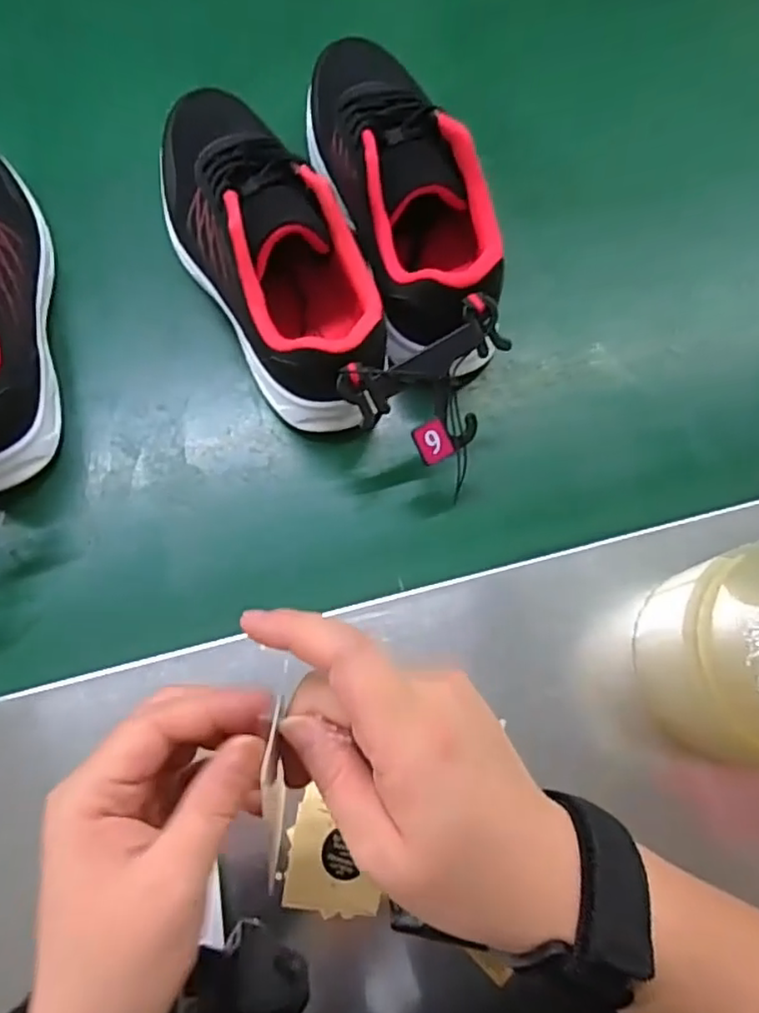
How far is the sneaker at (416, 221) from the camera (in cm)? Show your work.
Edge pixels: (344, 37), (457, 329)
Actual size parallel to the image plane: about 21.0 cm
Apparent size = sqrt((457 - 344)^2 + (329 - 37)^2) = 313 px
Focal length: about 630 px
Distance = focal length * actual size / apparent size = 630 * 21.0 / 313 = 42.3 cm
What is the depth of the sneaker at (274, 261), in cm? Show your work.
Edge pixels: (170, 109), (363, 425)
Actual size parallel to the image plane: about 23.9 cm
Apparent size = sqrt((363 - 170)^2 + (425 - 109)^2) = 370 px
Distance = focal length * actual size / apparent size = 630 * 23.9 / 370 = 40.7 cm
